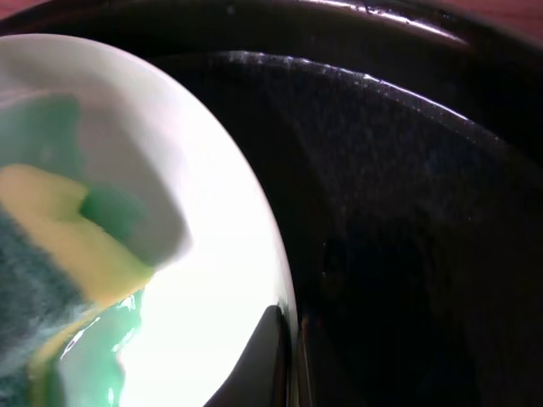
What's the range from the camera to the sponge at pixel x=29, y=271? No need to be exact. Answer in a sentence.
The distance between the lens and the sponge at pixel x=29, y=271 is 5 inches.

Tell me how far it is between the point at x=137, y=328 and the sponge at pixel x=29, y=271. No need to be exact. Answer in a sentence.
The point at x=137, y=328 and the sponge at pixel x=29, y=271 sit about 2 inches from each other.

Tell me the distance from the camera to the point at x=429, y=92. No need to be exact. Answer in a sentence.
In this image, the depth of the point at x=429, y=92 is roughly 4 inches.

Distance from camera: which is greater, the point at x=274, y=282 or the point at x=33, y=231? Answer in a sentence.
Comparing how far the point at x=274, y=282 and the point at x=33, y=231 are from the camera, the farther is the point at x=33, y=231.

What is the direct line distance between the point at x=302, y=94 and the point at x=499, y=268? No need to be exact. Answer in a sentence.
The point at x=302, y=94 and the point at x=499, y=268 sit about 3 inches from each other.

Estimate how far from the lens the point at x=446, y=118 is. No need to be exact. Answer in a sentence.
Along the camera's viewing axis, the point at x=446, y=118 is 4 inches out.

